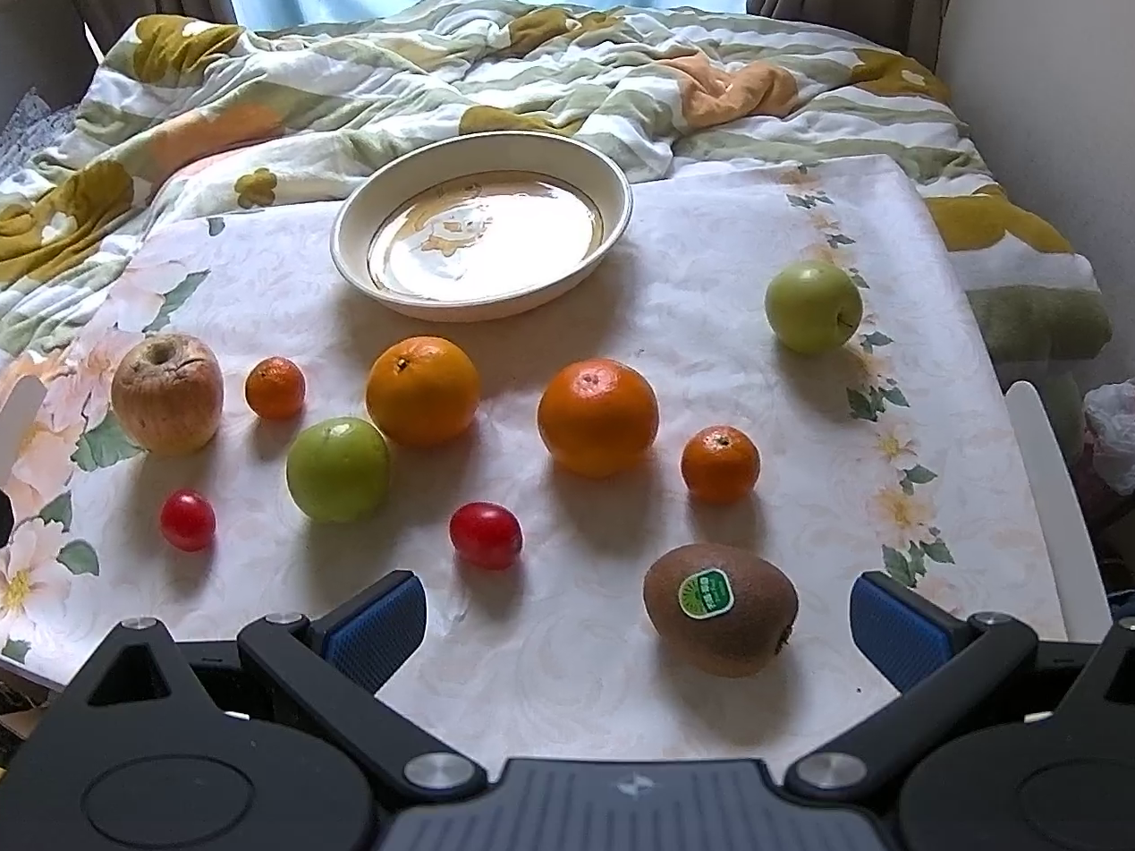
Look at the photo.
Q1. What's the as-the-crow-flies distance from the floral tablecloth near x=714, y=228 to the empty cream plate near x=483, y=237? A rough figure will do.
A1. Approximately 157 mm.

Q2. i wonder if the stickered kiwi is wider than 30 mm
A2. Yes.

Q3. Seen from the camera, which is farther off, the stickered kiwi or the floral tablecloth?
A3. The floral tablecloth.

Q4. What's the distance to the empty cream plate from the camera position? A rough figure will do.
A4. Approximately 429 mm.

